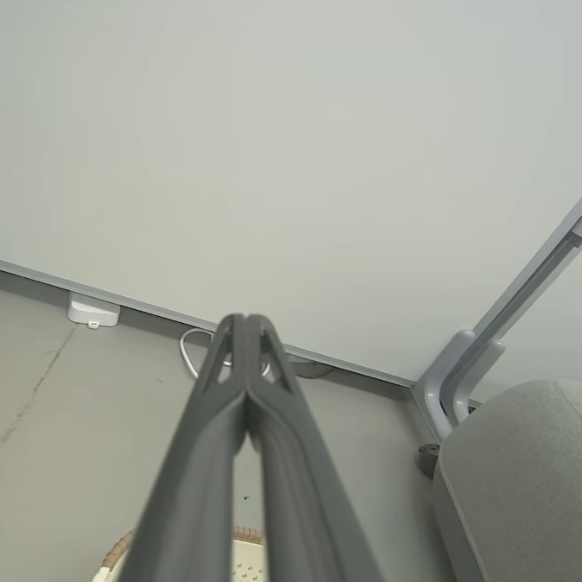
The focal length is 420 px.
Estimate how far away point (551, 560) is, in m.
0.46
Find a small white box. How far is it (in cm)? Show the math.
Position in the image: (91, 312)
Edges: (69, 305), (118, 320)
Size in the image = sqrt((118 - 69)^2 + (320 - 305)^2) = 51 px
True size: about 9.2 cm
Distance = focal length * true size / size in the image = 420 * 9.2 / 51 = 75.8 cm
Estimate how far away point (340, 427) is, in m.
0.84
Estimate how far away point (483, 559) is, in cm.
54.0
